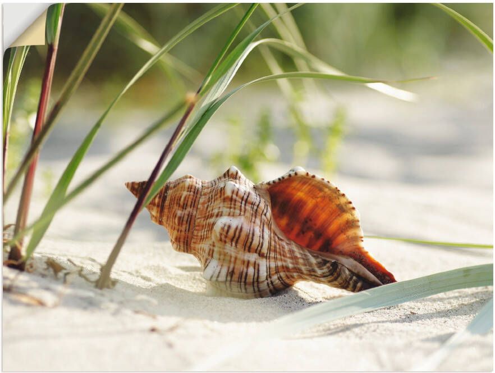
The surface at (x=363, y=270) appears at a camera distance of 11.9 inches.
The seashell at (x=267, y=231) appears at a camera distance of 11.6 inches.
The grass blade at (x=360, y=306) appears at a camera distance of 10.4 inches.
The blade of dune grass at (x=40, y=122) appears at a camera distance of 10.7 inches.
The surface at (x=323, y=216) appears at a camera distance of 12.2 inches.
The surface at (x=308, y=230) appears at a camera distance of 12.4 inches.
